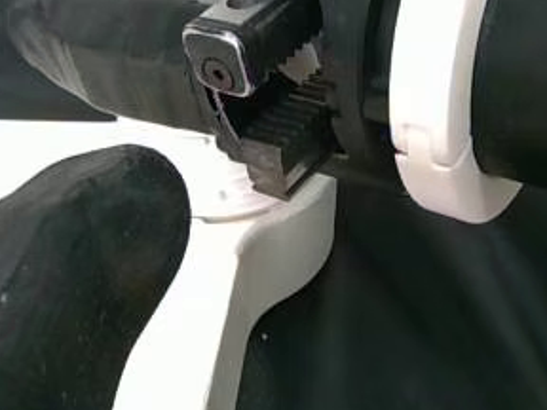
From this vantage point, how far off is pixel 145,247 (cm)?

9.0 cm.

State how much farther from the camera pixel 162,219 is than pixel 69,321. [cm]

2.5 cm.

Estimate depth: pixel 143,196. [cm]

9.2 cm.

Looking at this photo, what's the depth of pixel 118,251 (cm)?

8.3 cm.

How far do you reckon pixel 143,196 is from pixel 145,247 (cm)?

0.6 cm.

